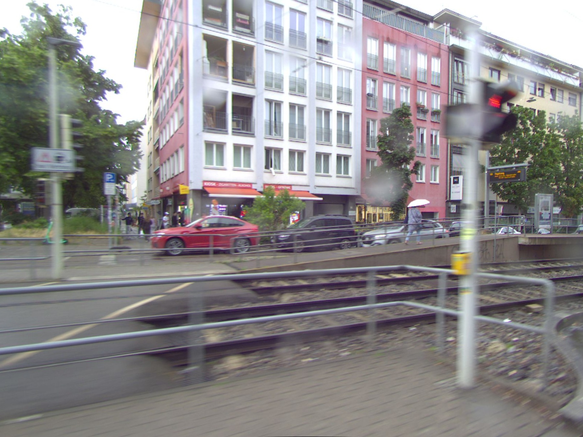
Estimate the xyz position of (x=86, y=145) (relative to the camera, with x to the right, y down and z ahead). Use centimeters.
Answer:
(-1294, -444, 2351)

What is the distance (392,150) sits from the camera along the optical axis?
22.8 m

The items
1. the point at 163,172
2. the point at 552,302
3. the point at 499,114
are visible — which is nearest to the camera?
the point at 499,114

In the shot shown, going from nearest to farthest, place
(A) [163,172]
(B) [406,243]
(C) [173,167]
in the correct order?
(B) [406,243] → (C) [173,167] → (A) [163,172]

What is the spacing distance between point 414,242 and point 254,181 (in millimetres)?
11333

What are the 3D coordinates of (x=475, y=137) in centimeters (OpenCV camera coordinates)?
(169, -72, 321)

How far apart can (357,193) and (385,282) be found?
59.0 feet

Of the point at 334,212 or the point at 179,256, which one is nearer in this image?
the point at 179,256

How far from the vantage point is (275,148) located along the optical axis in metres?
23.8

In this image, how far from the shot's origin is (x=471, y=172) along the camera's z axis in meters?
3.14

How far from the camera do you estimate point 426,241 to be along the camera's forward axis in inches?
549

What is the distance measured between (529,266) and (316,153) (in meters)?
15.8

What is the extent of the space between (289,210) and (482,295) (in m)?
12.6

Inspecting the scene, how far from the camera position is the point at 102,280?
26.6ft

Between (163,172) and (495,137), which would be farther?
(163,172)

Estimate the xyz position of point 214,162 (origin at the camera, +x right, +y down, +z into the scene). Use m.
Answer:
(-4.55, -3.19, 21.66)

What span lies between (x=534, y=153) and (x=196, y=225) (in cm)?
2853

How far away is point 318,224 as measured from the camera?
43.5 feet

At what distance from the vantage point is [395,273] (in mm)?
10838

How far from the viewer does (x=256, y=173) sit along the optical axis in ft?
73.6

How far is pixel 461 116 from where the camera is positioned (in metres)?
3.06

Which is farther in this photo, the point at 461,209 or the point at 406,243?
the point at 406,243

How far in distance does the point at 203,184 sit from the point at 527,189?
2621cm
